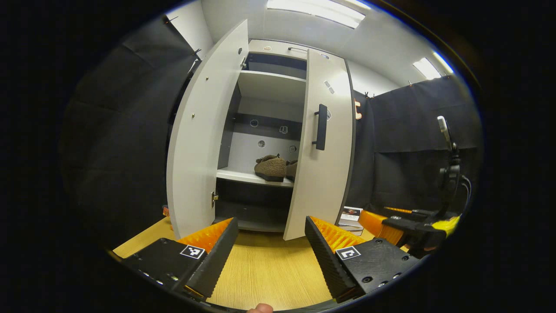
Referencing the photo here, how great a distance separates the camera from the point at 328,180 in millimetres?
384

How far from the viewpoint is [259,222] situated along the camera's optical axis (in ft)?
1.50

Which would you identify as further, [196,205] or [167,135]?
[167,135]

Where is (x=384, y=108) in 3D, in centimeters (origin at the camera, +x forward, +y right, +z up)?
(90.7, 99.0, 52.7)

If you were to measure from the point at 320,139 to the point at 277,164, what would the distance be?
0.16 meters

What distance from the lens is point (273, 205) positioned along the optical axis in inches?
25.58

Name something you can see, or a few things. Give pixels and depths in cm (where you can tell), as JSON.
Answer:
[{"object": "cabinet", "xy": [278, 46]}, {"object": "shelf", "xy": [249, 177], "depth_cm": 44.7}, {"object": "table", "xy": [265, 270]}]

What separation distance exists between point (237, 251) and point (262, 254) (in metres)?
0.09

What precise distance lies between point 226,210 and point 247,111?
57.0 centimetres

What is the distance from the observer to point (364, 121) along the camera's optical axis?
0.97 m

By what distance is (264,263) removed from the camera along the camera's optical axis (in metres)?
0.33

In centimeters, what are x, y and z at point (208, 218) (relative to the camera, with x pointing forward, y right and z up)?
(34.5, -20.5, -20.0)

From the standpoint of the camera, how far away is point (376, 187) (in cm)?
99.2

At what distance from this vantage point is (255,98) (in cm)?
69.6

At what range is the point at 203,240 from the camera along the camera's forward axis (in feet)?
0.28

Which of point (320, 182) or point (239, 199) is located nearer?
point (320, 182)

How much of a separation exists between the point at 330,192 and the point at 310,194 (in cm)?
8.5

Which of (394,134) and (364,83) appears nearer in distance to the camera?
(394,134)
